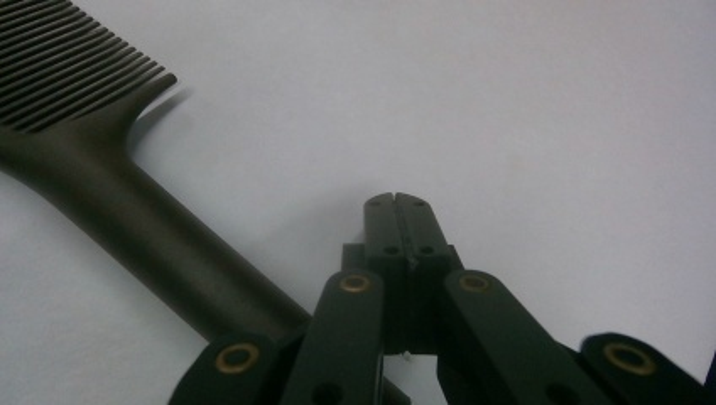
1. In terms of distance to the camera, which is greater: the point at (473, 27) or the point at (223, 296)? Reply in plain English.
Measured from the camera, the farther of the point at (473, 27) and the point at (223, 296) is the point at (473, 27).
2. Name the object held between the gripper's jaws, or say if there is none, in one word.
Nothing
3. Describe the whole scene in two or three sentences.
A dark comb with a thick handle lies diagonally on a plain, pale surface, with its teeth at the upper left. A black gripper with brass-coloured rings at its joints reaches in from the bottom, its jaws closed. The rest of the surface is empty.
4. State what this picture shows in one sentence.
A dark comb with a handle lies on a plain white surface next to a closed black robotic gripper.
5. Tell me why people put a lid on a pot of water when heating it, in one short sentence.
A lid traps heat so the water boils faster.
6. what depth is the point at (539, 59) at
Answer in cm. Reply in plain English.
The point at (539, 59) is at a depth of 16.3 cm.
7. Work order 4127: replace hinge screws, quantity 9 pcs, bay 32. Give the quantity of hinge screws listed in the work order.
The work order lists 9 pcs of hinge screws.
